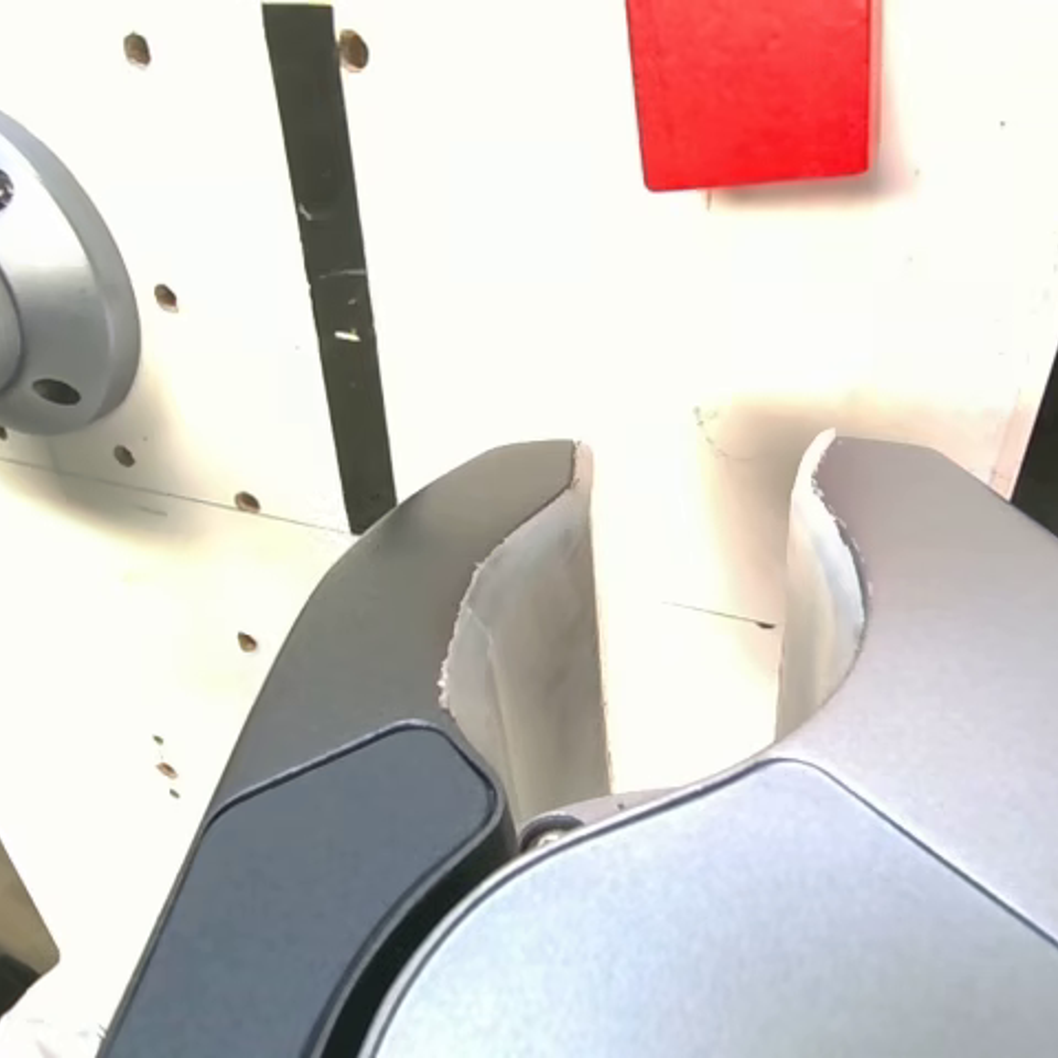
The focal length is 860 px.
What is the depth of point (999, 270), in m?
0.182
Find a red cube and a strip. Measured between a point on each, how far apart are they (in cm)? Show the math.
Red cube: pixel (748, 91), depth ≈ 14.4 cm
Strip: pixel (338, 289), depth ≈ 23.8 cm
Difference across the image ≈ 9.6 cm
Depth difference = 23.8 - 14.4 = 9.4 cm
Distance = sqrt(difference across the image^2 + depth difference^2) = sqrt(9.6^2 + 9.4^2) = 13.4 cm
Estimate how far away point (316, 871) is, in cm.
6.4
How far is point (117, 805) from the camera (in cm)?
43.5
